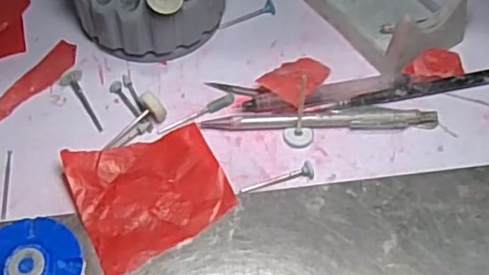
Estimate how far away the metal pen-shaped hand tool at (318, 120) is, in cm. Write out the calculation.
Edges: (200, 122), (437, 120)
Actual span across the line of sight ≈ 14.3 cm
Span in the image = √((437 − 200)² + (122 − 120)²) = 237 px
Focal length ≈ 580 px
Distance = focal length × actual span ÷ span in the image = 580 × 14.3 ÷ 237 = 35.0 cm
